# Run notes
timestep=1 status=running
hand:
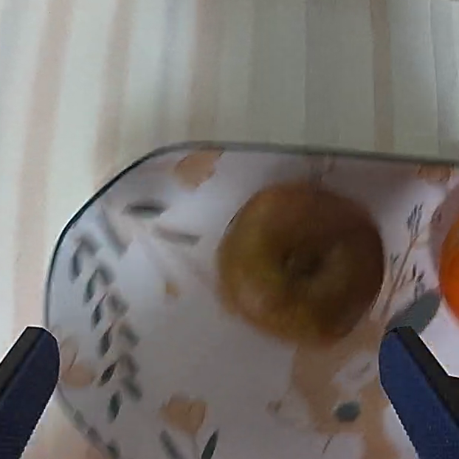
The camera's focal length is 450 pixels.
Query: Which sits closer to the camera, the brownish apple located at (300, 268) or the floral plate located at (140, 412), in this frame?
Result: the brownish apple
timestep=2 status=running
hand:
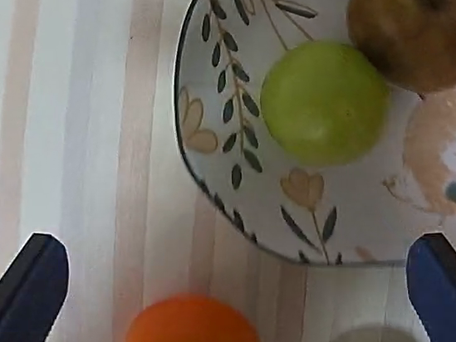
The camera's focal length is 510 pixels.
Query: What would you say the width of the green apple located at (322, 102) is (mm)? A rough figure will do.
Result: 50mm
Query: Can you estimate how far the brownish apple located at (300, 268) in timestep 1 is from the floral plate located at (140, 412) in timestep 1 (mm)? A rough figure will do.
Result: 106mm
